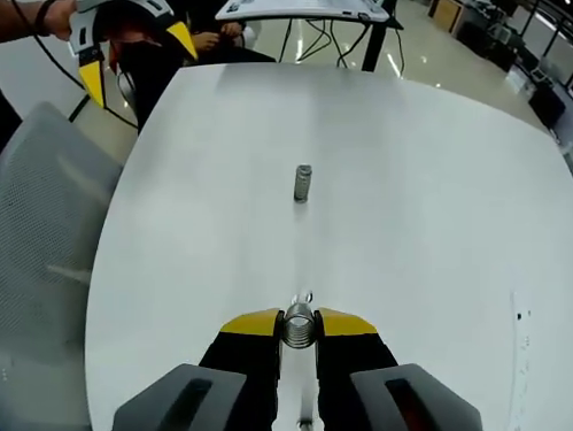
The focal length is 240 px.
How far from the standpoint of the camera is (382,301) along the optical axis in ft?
0.754

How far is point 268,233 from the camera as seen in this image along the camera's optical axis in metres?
0.260

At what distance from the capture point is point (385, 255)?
252 mm

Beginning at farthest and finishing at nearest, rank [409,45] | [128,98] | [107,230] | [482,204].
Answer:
1. [409,45]
2. [128,98]
3. [482,204]
4. [107,230]

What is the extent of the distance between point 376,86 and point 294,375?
18.51 inches

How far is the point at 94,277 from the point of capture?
0.737ft

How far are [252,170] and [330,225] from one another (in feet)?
0.382

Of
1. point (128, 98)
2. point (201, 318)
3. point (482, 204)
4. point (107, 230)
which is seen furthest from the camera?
point (128, 98)

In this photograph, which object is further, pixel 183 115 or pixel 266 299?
pixel 183 115

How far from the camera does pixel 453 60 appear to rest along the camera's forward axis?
219.6 cm

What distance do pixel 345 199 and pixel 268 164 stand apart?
0.104 metres

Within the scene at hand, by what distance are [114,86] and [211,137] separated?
7.516 feet

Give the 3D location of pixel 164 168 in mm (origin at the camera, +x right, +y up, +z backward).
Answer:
(-164, 62, -294)

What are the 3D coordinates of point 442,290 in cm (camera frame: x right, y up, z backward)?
(18.1, -9.0, -23.3)

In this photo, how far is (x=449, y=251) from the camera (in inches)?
10.03

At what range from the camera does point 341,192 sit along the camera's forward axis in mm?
285

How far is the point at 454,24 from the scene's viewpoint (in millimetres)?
2511

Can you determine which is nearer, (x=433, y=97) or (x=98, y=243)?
(x=98, y=243)

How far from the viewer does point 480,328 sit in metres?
0.208

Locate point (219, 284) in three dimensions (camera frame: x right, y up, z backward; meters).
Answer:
(-0.068, -0.070, -0.234)

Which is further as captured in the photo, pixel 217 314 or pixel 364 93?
pixel 364 93

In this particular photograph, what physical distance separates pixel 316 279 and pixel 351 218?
0.082 meters

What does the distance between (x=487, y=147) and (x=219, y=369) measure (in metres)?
0.537
